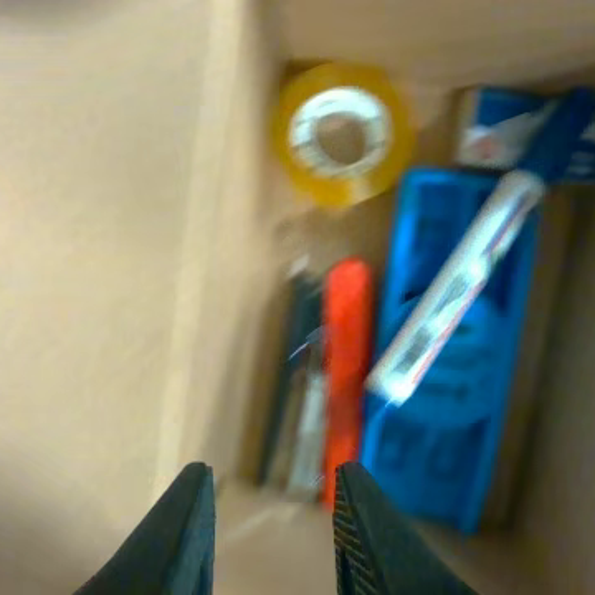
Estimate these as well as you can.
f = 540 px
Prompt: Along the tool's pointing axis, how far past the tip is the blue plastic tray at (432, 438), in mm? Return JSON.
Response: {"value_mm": 99}

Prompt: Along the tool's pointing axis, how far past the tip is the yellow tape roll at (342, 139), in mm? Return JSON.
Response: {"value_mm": 159}

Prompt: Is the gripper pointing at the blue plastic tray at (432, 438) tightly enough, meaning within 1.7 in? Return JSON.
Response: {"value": false}

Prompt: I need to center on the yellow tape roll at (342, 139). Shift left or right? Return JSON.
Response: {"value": "right"}

